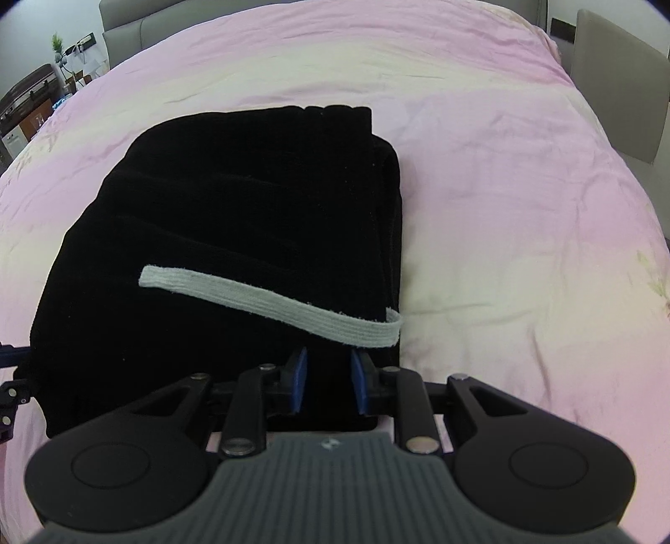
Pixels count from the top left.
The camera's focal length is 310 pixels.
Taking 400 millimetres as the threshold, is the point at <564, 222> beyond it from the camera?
Nope.
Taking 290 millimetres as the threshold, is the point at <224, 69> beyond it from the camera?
Yep.
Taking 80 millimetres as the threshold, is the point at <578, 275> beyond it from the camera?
Yep.
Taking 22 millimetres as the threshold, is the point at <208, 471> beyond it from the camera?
Yep.
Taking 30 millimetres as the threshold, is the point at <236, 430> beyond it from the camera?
Yep.
